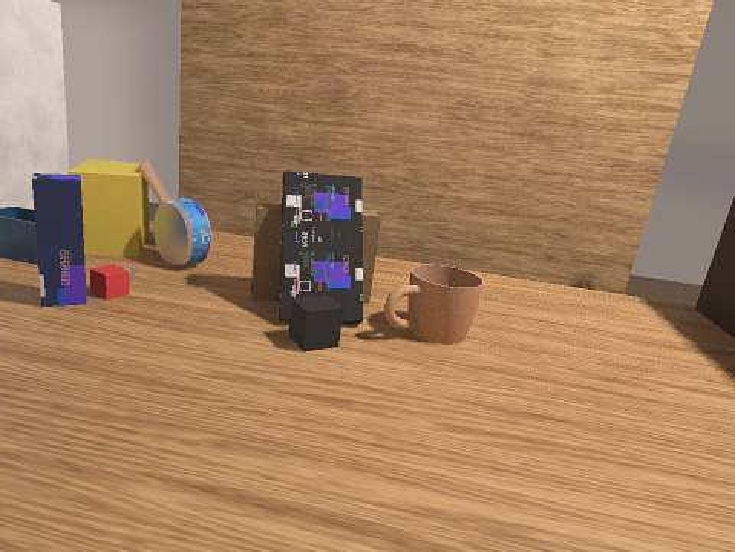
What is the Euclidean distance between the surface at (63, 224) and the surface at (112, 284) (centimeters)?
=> 8 centimeters
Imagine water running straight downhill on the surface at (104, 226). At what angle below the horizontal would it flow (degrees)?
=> 90 degrees
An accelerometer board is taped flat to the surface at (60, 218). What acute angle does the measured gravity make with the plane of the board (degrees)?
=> 0 degrees
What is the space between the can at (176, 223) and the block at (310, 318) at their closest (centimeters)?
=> 20 centimeters
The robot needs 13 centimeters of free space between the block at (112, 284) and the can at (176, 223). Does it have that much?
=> no
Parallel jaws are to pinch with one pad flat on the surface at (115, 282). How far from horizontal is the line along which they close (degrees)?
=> 1 degree
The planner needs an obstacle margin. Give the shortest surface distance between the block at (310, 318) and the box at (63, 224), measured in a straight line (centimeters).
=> 21 centimeters
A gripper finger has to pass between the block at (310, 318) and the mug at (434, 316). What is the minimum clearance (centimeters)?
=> 4 centimeters
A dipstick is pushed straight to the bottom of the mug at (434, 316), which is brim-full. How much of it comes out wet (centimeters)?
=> 6 centimeters
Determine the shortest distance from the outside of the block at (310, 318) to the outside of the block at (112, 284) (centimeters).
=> 19 centimeters
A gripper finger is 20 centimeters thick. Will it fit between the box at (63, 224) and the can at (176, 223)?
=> no
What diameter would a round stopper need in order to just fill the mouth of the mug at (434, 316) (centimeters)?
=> 7 centimeters
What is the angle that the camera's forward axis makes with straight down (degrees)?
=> 72 degrees
